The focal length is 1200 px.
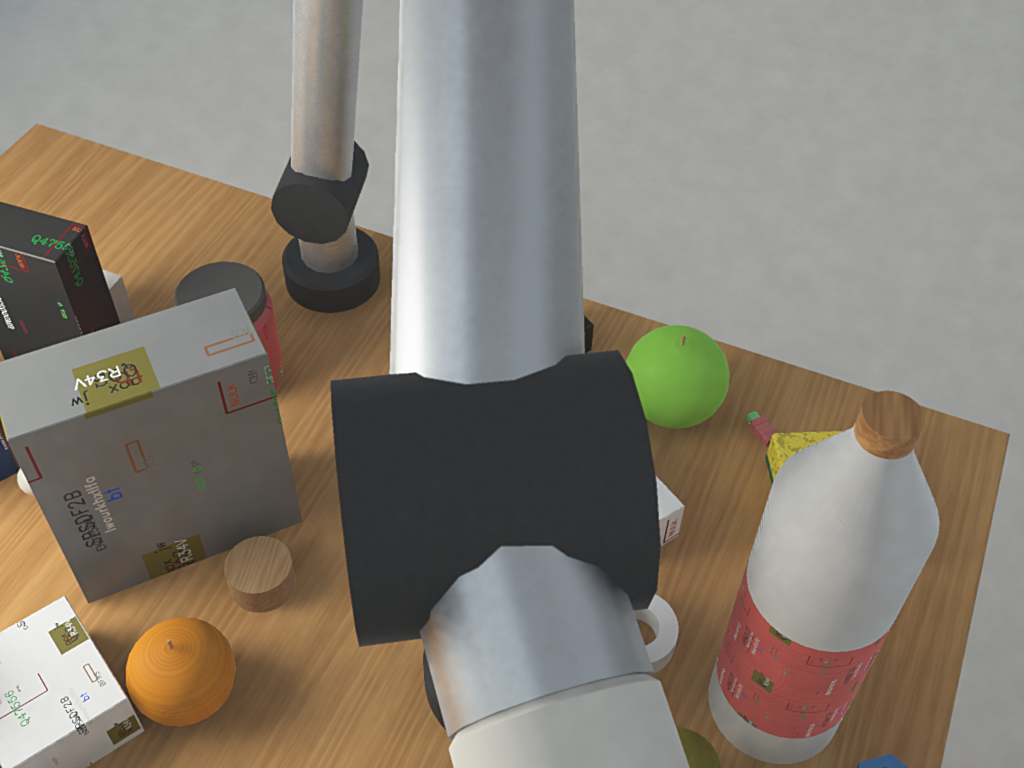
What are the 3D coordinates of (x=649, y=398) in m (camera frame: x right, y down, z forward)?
(0.106, 0.011, 0.920)

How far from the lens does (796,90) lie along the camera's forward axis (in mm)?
2577

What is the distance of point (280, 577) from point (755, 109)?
1.959m

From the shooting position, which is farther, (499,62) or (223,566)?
(223,566)

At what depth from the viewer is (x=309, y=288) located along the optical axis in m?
1.013

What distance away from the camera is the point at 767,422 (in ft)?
3.136

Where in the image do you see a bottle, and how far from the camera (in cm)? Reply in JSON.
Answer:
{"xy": [824, 583], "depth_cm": 61.9}

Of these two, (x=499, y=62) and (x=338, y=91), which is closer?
(x=499, y=62)

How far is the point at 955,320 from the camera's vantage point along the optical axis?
2.145 m

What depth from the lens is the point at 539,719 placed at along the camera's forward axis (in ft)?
1.085

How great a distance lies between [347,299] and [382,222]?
128.5 cm

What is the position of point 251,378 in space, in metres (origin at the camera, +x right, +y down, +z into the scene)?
(-0.166, -0.004, 0.762)

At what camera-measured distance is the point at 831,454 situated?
0.604 metres

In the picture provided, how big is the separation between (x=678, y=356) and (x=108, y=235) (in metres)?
0.540

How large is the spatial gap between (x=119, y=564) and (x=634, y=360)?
0.407m

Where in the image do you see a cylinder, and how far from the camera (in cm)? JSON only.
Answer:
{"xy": [260, 574], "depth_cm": 83.8}

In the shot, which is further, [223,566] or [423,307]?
[223,566]

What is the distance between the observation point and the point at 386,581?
13.65 inches

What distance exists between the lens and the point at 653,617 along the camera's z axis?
83.6 centimetres
